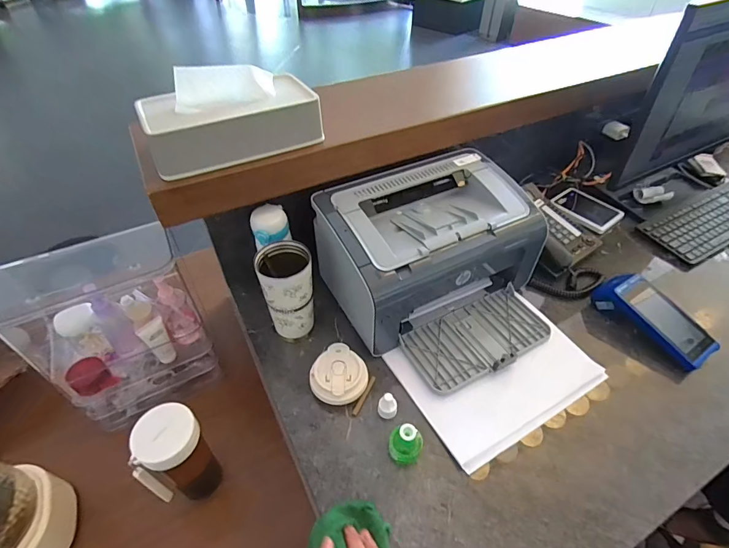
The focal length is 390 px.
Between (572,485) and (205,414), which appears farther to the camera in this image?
(205,414)

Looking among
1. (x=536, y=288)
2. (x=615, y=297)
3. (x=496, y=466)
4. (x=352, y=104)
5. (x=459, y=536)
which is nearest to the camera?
(x=459, y=536)

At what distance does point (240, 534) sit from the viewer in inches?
24.39

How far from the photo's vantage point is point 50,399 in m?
0.770

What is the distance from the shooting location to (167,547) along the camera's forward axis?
605 millimetres

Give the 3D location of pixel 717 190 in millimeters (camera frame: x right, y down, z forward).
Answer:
(859, -204, 957)

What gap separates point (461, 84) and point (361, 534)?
3.330 feet

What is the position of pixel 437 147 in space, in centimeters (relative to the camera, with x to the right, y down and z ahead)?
(13.7, -23.6, 73.5)

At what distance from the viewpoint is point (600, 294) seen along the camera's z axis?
710 millimetres

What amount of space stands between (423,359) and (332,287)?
0.666 ft

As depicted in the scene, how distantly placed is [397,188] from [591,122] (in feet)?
2.182

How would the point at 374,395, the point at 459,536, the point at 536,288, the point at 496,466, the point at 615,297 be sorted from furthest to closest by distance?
the point at 536,288
the point at 615,297
the point at 374,395
the point at 496,466
the point at 459,536

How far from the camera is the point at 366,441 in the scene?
55.7cm

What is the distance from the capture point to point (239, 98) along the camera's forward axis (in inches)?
22.56

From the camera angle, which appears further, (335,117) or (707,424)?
(335,117)

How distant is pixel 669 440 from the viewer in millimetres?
551

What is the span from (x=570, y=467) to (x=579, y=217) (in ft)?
1.828

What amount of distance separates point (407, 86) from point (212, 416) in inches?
33.44

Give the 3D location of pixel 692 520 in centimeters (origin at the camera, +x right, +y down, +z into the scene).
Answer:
(89.6, 67.3, 107.2)

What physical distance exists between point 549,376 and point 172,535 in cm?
64.1

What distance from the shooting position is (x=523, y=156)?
0.946m

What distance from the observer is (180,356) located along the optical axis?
75.1 cm

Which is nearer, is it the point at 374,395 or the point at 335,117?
the point at 374,395
